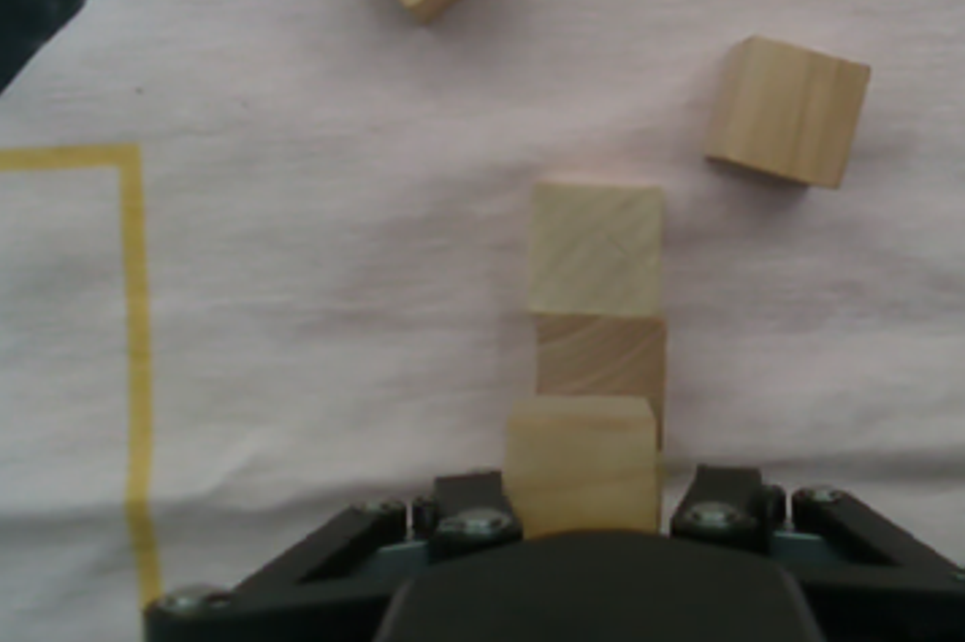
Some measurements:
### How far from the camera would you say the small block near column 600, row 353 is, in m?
approx. 0.28 m

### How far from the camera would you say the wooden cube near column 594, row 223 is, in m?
approx. 0.28 m

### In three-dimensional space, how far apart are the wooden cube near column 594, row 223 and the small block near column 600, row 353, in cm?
approx. 3 cm

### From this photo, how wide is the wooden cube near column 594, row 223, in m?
approx. 0.03 m

